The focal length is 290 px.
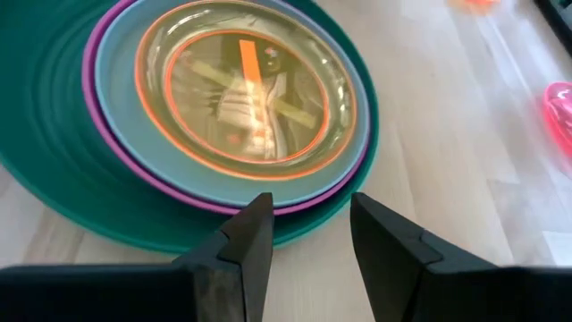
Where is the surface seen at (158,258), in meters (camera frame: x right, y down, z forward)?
(-0.078, 0.058, 0.174)

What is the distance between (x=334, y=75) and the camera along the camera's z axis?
0.774 ft

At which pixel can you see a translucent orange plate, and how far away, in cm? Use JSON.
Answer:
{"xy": [241, 89], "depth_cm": 21.1}

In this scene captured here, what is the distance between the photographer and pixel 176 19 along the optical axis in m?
0.199

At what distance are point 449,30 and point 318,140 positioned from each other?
337mm

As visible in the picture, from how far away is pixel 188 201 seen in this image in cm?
14.8

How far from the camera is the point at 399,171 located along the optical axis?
0.262m

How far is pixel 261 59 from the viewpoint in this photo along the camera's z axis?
22.3 cm

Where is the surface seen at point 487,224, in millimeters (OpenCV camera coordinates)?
(182, 57, 262)

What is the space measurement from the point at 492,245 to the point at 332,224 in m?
0.151

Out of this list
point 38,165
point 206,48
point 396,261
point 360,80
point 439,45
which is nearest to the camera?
point 396,261

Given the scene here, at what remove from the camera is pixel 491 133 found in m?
0.326

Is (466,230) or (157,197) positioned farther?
(466,230)

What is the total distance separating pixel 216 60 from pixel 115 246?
139 mm

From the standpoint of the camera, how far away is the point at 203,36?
207 millimetres

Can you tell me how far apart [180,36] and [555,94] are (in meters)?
0.484

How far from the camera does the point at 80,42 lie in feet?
0.646

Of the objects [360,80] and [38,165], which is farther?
[360,80]
